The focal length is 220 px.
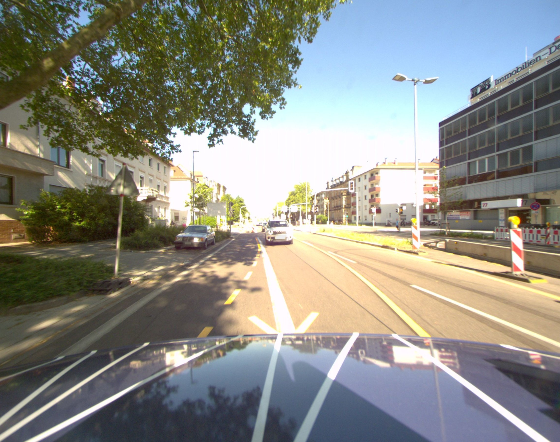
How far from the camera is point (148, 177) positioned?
31078 millimetres

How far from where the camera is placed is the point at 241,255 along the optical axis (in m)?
11.4

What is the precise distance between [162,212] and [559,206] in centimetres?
4798

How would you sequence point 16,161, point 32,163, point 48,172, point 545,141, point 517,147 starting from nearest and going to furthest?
point 16,161 < point 32,163 < point 48,172 < point 545,141 < point 517,147

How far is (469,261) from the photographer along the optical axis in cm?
805

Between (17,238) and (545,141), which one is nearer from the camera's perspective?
(17,238)

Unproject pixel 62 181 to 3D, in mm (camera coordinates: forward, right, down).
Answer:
(17253, -16761, -3017)

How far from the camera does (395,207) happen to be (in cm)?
5486

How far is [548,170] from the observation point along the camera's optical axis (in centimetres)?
2215

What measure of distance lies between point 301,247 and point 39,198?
16.0 metres

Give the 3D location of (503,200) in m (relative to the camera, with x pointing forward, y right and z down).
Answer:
(26.20, 26.43, -2.44)

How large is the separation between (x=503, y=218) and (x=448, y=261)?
27529mm

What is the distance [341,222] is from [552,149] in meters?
48.8

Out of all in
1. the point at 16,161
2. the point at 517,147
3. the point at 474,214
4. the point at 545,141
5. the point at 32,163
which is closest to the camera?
the point at 16,161

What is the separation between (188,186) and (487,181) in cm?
5195

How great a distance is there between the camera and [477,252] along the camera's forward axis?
795 centimetres

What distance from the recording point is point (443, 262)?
8037 mm

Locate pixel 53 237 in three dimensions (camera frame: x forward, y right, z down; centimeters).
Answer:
(1283, -1296, 93)

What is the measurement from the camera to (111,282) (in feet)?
17.3

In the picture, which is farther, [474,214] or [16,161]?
[474,214]

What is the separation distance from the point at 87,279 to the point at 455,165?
41456mm

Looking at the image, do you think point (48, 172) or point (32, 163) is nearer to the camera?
point (32, 163)

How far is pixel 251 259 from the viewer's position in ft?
32.6
